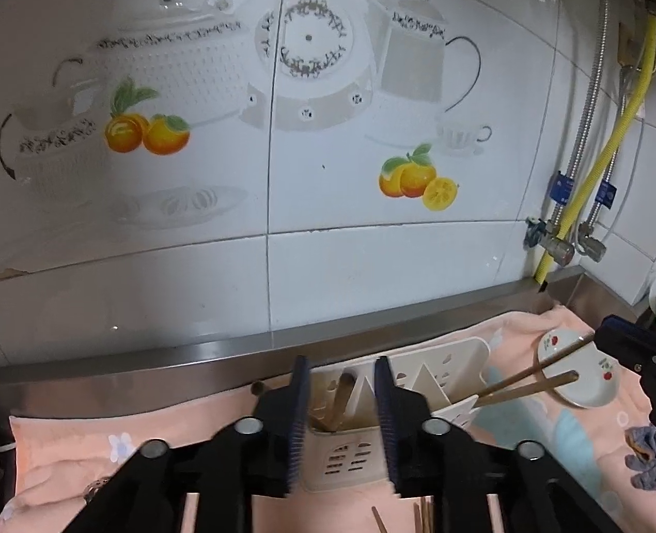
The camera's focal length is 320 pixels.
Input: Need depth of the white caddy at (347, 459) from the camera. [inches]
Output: 9.2 in
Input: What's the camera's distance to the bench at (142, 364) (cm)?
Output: 26.0 cm
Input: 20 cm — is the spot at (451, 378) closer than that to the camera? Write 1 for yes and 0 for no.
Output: 0
